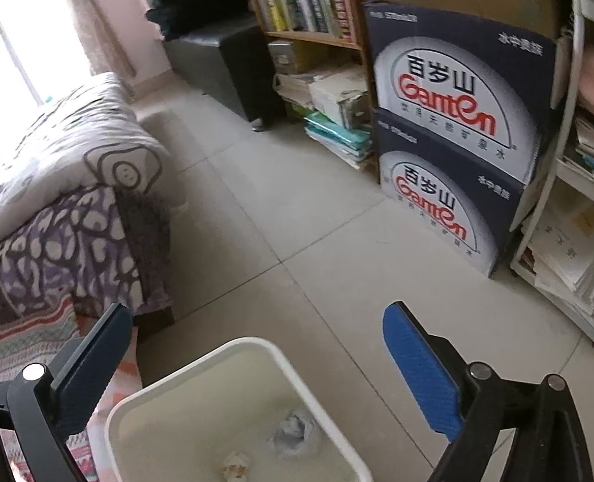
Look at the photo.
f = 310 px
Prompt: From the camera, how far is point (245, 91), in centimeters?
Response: 99.0

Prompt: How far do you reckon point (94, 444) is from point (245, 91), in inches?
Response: 41.9

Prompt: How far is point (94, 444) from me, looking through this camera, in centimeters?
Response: 24.4

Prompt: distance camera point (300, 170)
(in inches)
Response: 36.7

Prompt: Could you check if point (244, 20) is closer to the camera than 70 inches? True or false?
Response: True

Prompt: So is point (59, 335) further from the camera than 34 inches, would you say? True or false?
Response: False

